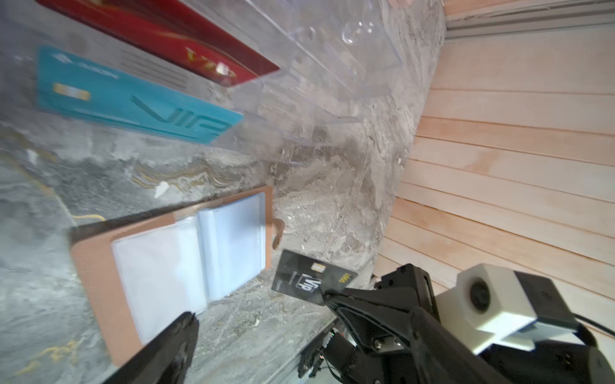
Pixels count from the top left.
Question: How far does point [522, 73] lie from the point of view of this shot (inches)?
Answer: 19.8 inches

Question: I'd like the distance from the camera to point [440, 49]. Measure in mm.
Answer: 535 millimeters

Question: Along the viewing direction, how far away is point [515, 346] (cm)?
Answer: 12.2 centimeters

